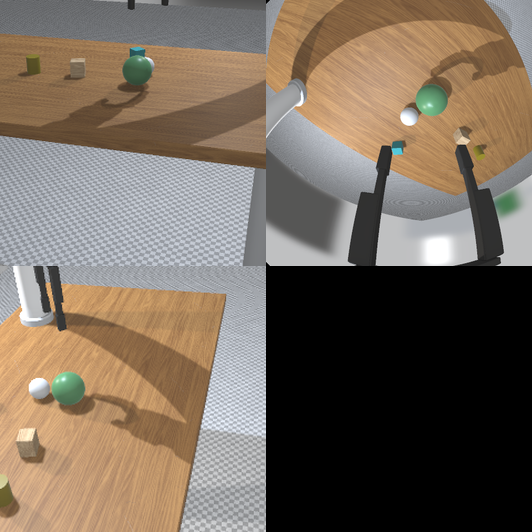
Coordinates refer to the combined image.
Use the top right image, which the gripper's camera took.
Now find how far the block seen at (461, 137) is from the cube seen at (397, 148).
=> 7.0 in
how much behind the ball seen at (432, 99) is the cylinder seen at (479, 152)
=> 4.6 in
Which of the point at (353, 174) and the cube seen at (397, 148) is the camera farther from?
=> the point at (353, 174)
Is the camera closer to the point at (412, 90) than to the point at (382, 114)? (Y/N)
=> Y
Which of the block seen at (461, 137) and the point at (469, 148) is the camera farther from?
=> the point at (469, 148)
Estimate the distance from the camera to the point at (379, 49).
=> 8.2 in
